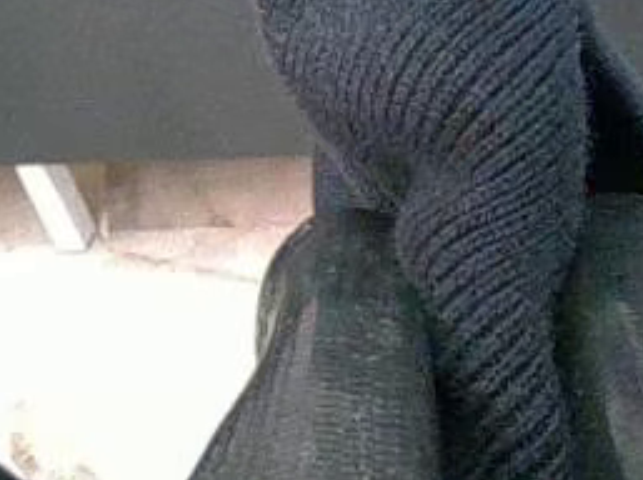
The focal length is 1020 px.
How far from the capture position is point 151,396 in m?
1.054

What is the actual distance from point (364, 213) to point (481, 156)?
1.3 centimetres

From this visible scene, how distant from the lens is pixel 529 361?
0.069m

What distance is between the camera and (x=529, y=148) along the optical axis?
7.3 cm

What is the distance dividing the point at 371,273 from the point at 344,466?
18 millimetres

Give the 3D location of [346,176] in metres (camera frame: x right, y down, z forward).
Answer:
(0.002, -0.005, 0.082)

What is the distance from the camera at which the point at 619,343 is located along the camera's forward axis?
0.221ft

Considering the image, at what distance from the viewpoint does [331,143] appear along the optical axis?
0.265 ft

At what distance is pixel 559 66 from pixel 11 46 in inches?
36.67

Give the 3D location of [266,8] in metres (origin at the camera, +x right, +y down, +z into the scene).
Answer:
(-0.004, -0.018, 0.078)

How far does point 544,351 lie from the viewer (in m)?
0.070

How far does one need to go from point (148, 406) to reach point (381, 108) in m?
1.003

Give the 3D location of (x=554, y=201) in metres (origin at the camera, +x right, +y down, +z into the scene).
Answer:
(0.017, -0.003, 0.074)

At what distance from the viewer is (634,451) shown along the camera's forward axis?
0.061 metres

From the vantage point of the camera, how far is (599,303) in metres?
0.071

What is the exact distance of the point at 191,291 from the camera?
1.148 meters

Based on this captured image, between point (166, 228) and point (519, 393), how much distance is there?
3.871ft
